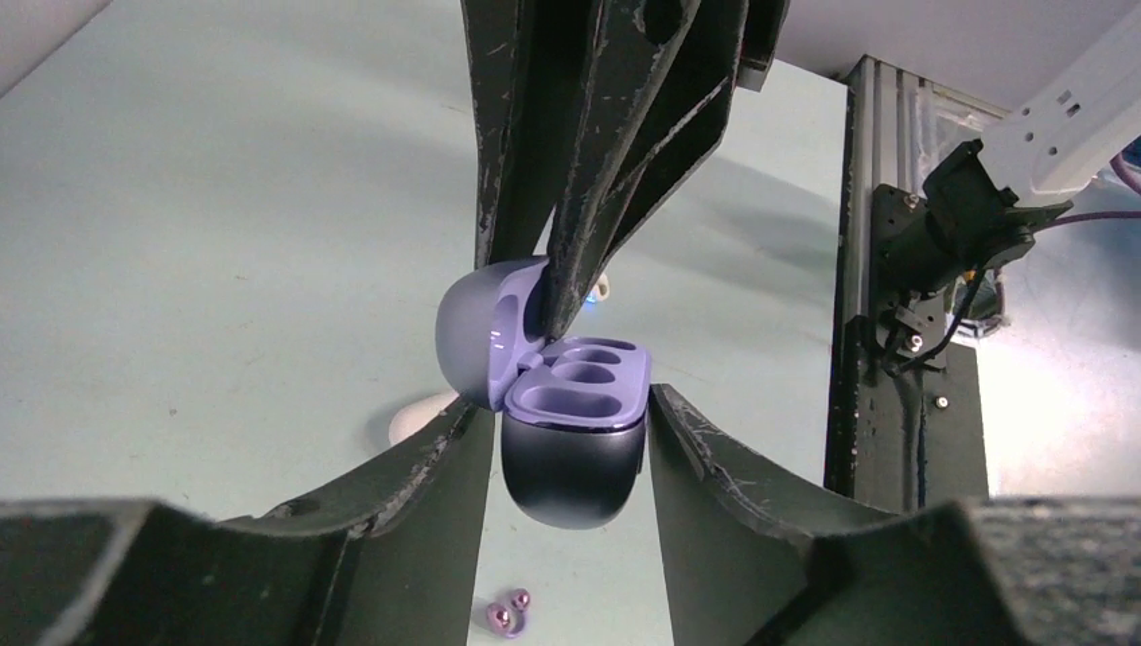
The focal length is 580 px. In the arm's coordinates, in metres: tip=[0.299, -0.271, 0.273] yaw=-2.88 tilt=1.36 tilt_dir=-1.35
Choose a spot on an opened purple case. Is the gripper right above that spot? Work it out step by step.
Opened purple case: pixel (572, 466)
Going straight down, the gripper lands at: (568, 397)
Error right in the picture ≈ -0.006 m
Error up in the picture ≈ -0.026 m
Picture right, in the arm's axes = (cos(yaw), sin(yaw)) = (cos(-2.88), sin(-2.88)) = (-0.966, -0.259)
Picture up, in the arm's axes = (-sin(yaw), cos(yaw)) = (0.259, -0.966)
Move = error right × picture right + error up × picture up = -0.006 × (-0.966, -0.259) + (-0.026) × (0.259, -0.966) = (-0.001, 0.027) m
New position = tip + move = (0.299, -0.271) + (-0.001, 0.027) = (0.298, -0.244) m
Length of the move = √((-0.001)² + 0.027²) = 0.027 m
Lined up (within 0.02 m)? 0.027 ≥ 0.02, so no
